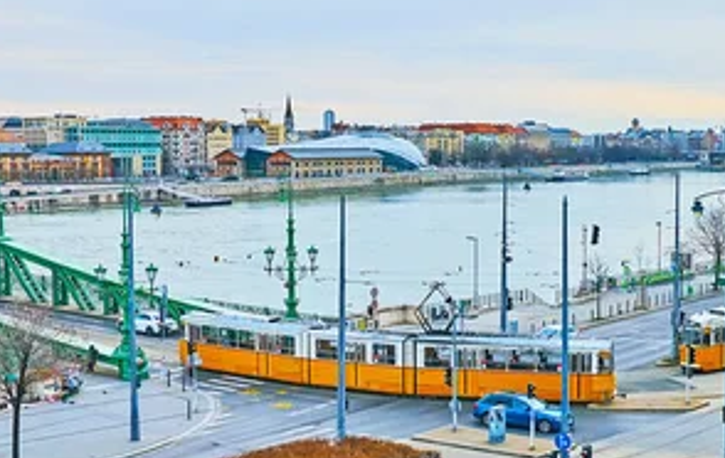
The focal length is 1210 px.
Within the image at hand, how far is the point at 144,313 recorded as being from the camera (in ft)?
194

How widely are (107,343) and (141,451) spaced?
66.6ft

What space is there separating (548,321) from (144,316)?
755 inches

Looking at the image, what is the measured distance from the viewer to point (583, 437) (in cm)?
3391

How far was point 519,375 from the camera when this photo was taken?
126 feet

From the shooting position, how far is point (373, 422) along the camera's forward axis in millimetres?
36684

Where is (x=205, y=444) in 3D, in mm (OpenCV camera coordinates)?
(-4387, 6074, 34158)

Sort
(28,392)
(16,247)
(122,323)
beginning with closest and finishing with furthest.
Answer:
(28,392) < (122,323) < (16,247)

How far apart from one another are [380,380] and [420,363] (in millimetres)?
1632

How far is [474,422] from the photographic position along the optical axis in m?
36.2

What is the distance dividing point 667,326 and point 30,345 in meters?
31.8

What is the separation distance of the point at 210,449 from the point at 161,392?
9.24m

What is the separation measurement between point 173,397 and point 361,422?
7893 mm

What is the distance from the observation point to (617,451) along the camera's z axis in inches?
1262

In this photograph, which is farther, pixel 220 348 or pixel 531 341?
pixel 220 348

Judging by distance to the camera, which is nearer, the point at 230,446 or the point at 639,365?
the point at 230,446

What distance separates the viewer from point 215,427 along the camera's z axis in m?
36.5

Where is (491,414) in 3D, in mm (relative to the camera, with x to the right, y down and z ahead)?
(3567, 5127, 33014)

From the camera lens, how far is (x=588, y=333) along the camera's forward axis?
52549 millimetres

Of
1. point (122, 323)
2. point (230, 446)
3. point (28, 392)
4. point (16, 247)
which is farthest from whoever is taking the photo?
point (16, 247)

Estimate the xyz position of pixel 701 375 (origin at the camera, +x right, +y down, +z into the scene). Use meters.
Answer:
(12.20, 5.28, 42.80)

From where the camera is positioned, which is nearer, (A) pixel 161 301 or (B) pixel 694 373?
(B) pixel 694 373

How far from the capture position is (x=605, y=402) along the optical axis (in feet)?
125
